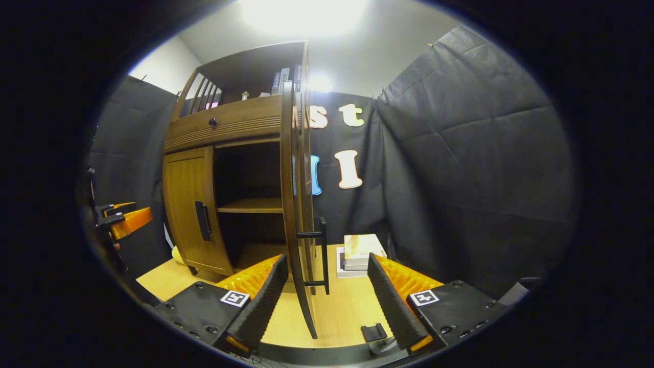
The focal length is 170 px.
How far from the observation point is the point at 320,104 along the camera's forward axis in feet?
3.80

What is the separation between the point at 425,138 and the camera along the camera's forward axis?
688mm

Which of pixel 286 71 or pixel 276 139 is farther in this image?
pixel 286 71

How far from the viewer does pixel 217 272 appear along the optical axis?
17.11 inches

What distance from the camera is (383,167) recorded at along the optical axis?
1.13 meters

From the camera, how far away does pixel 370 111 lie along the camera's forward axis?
4.038 feet

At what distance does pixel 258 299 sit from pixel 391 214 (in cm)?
105.8

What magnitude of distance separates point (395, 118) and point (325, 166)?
24.59 inches

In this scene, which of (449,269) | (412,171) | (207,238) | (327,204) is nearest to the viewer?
(207,238)

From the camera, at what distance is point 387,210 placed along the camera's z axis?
1.10 meters

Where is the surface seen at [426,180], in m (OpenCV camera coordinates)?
(0.498, -0.042, 0.720)

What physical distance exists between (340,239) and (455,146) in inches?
37.94

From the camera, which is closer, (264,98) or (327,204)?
(264,98)

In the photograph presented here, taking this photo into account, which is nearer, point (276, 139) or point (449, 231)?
point (276, 139)

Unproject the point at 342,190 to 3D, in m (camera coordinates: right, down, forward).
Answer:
(0.101, 0.019, 1.134)

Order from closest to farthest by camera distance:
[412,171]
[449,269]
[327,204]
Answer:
[449,269], [412,171], [327,204]

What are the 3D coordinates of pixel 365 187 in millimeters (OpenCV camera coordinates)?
(268, -6, 1162)

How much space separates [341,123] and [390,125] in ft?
1.23

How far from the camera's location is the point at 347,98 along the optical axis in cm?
122.0

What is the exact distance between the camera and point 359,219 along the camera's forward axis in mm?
1143

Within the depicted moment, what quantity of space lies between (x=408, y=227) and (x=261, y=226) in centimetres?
82.1

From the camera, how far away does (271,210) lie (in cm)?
43.0

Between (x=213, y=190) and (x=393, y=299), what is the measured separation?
0.52 meters
